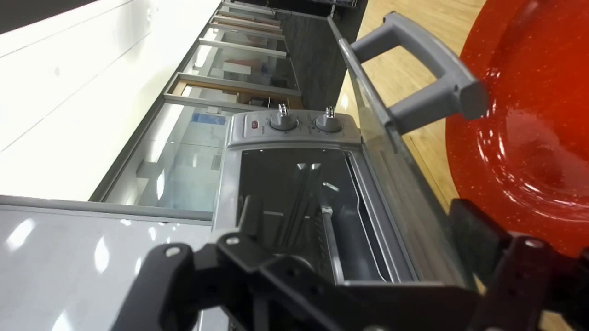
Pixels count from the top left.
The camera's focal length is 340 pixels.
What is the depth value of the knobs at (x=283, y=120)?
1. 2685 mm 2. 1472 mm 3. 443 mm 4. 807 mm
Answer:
3. 443 mm
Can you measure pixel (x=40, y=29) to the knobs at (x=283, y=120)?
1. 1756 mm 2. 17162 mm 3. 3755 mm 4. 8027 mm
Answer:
3. 3755 mm
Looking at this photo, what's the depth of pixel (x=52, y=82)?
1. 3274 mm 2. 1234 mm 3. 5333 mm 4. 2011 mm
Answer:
1. 3274 mm
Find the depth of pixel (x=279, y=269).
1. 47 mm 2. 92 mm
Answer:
2. 92 mm
